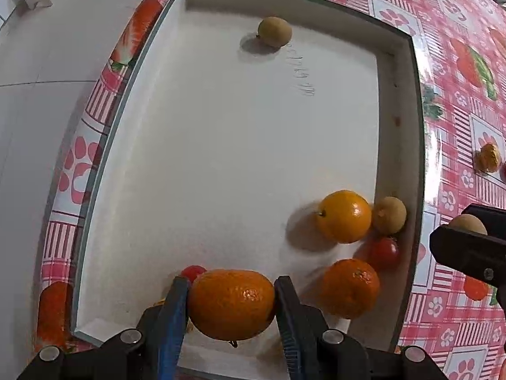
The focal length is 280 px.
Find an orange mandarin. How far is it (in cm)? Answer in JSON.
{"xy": [232, 304], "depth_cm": 9.7}
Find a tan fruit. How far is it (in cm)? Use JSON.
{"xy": [390, 214], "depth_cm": 16.9}
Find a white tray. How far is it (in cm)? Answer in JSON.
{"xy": [399, 53], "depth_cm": 19.4}
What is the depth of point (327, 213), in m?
0.17
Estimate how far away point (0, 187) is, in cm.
77.0
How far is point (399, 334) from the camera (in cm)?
14.8
